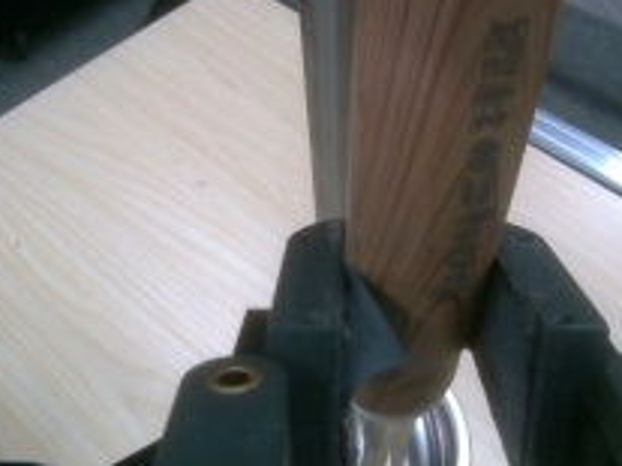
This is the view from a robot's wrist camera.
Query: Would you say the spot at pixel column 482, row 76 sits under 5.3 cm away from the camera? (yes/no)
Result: No.
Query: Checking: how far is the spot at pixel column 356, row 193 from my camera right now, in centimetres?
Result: Roughly 8.7 cm.
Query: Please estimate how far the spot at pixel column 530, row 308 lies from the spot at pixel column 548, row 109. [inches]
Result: Roughly 54.5 in.
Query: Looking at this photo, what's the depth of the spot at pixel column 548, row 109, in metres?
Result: Roughly 1.349 m.
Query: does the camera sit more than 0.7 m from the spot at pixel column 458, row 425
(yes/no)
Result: No.
